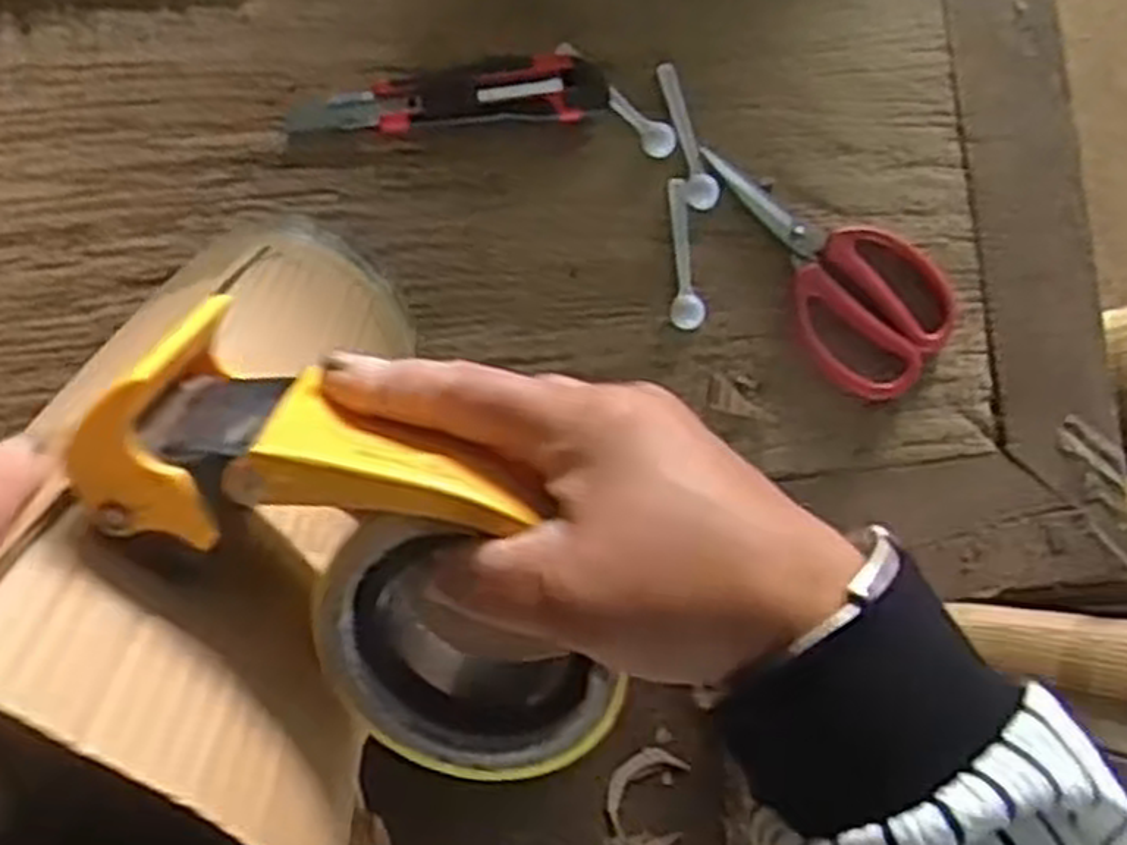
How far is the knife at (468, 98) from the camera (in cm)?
65.5
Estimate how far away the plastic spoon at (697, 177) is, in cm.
68.9
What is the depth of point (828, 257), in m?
0.68
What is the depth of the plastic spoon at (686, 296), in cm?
68.2
